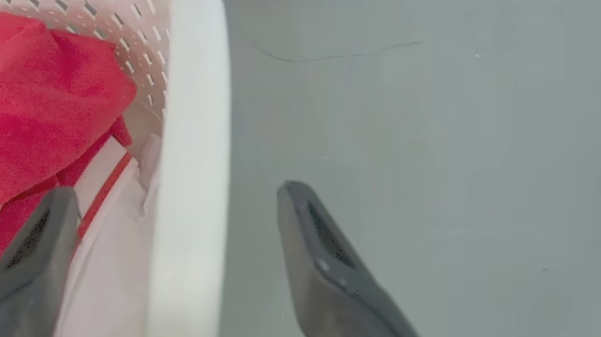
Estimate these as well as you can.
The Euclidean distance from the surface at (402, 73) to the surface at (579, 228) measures 4.1 inches.
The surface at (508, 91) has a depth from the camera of 10.7 inches.
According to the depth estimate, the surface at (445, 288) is 9.4 inches from the camera.
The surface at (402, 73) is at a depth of 10.7 inches.
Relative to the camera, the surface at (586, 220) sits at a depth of 10.0 inches.
